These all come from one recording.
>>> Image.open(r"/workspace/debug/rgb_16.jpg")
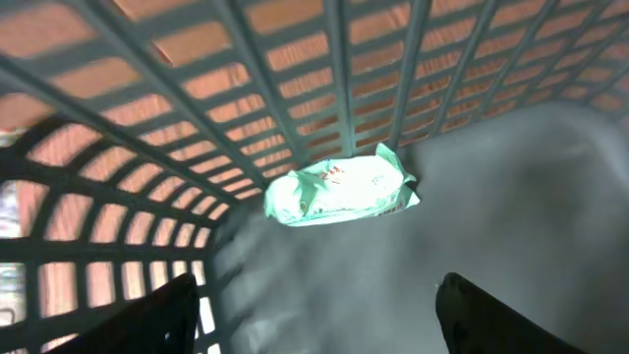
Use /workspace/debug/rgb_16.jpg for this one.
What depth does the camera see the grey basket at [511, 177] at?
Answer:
The camera is 26.4 centimetres from the grey basket at [511, 177].
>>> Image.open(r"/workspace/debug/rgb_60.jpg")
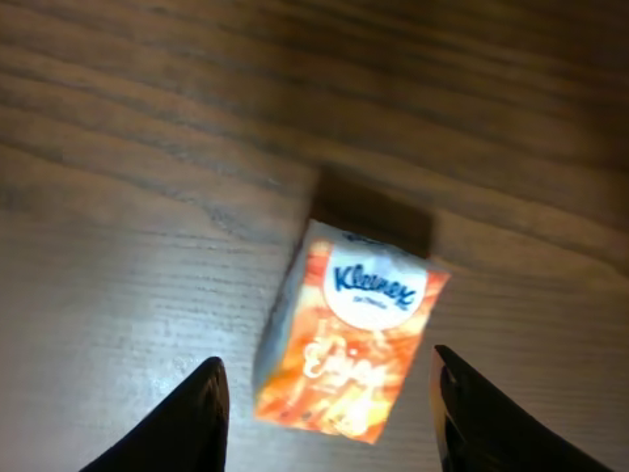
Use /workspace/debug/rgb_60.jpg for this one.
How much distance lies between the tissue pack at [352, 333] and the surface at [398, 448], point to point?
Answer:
They're about 8.7 centimetres apart.
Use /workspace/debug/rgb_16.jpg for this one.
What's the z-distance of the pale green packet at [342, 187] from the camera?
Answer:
Approximately 23.9 centimetres.
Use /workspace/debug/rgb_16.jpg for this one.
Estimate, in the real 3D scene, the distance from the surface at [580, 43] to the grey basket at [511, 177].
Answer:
Approximately 10.7 centimetres.
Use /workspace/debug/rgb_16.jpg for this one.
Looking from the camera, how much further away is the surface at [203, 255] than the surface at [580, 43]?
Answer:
It's 6.3 centimetres deeper.
